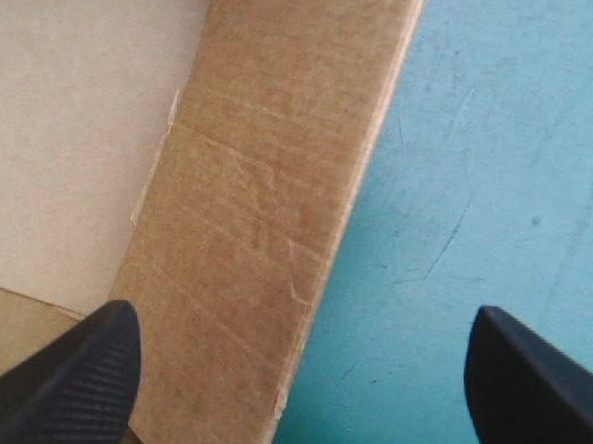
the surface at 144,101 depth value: 253 mm
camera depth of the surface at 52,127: 255 mm
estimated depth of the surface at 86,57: 251 mm
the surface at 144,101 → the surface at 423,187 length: 134 mm
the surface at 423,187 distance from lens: 258 mm
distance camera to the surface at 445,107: 253 mm
